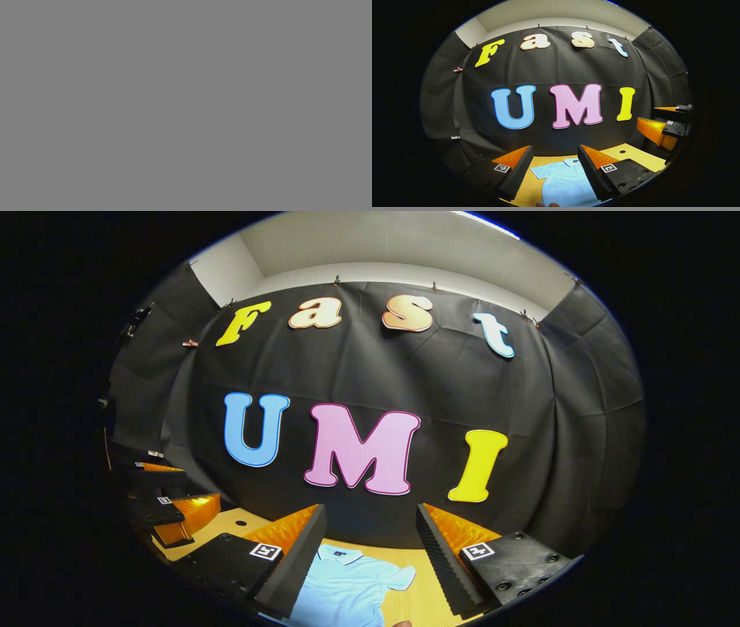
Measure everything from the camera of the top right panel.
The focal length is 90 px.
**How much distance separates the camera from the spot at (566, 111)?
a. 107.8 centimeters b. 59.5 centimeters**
b.

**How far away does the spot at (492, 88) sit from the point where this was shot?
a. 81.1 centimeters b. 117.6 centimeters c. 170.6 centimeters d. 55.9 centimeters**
d.

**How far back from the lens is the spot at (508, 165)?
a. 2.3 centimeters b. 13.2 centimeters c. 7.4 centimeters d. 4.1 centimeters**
c.

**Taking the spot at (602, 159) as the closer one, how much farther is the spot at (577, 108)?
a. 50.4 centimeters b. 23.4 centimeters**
a.

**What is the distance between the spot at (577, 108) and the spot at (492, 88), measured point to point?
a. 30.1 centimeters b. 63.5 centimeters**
b.

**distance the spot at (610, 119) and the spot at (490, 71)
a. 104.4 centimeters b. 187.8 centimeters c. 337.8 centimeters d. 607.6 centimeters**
a.

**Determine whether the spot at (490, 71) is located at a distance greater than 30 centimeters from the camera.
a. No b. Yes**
b.

